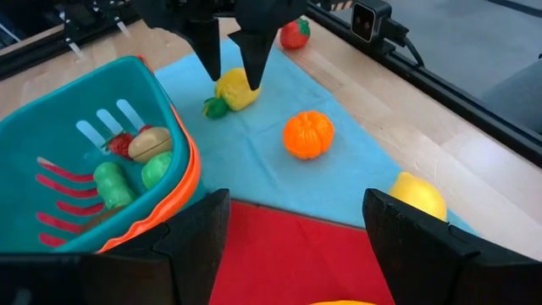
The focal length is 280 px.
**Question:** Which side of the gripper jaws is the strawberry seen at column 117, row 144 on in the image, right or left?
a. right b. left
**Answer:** b

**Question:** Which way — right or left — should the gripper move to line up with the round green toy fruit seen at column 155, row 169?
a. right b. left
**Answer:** b

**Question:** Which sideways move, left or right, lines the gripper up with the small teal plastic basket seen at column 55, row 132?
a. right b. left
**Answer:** b

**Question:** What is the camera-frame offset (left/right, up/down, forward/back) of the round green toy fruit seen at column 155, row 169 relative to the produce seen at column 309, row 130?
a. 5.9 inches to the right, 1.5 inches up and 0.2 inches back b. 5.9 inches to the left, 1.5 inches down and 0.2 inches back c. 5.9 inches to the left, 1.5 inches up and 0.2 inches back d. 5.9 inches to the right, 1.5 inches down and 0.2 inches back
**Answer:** b

